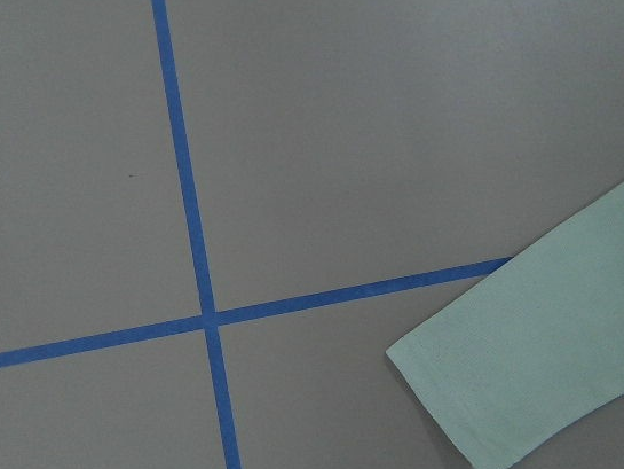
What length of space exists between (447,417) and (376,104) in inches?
9.53

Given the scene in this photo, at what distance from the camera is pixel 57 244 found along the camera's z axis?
378mm

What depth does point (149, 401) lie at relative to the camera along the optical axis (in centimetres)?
37.2

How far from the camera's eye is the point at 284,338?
15.28 inches

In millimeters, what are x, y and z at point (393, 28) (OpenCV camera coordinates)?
(64, -163, 428)

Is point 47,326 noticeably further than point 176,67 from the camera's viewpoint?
No

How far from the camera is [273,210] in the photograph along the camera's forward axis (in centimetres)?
39.9

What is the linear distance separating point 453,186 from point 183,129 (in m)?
0.211

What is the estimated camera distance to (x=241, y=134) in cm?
40.3

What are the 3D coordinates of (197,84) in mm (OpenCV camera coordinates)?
(-87, -113, 404)

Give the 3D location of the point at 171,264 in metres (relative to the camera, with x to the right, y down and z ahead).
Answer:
(-0.102, 0.022, 0.385)

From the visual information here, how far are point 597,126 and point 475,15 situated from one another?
133 mm

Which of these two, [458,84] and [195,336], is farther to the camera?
[458,84]

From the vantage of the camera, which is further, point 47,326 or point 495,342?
point 495,342

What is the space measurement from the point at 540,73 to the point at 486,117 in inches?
2.41

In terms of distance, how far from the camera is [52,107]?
1.280 ft

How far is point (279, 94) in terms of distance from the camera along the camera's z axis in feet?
1.347

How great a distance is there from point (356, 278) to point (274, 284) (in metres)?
0.062

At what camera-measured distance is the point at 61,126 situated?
0.389 metres

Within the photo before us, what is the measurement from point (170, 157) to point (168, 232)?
5.6 cm

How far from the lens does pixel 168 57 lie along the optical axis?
40.5 centimetres
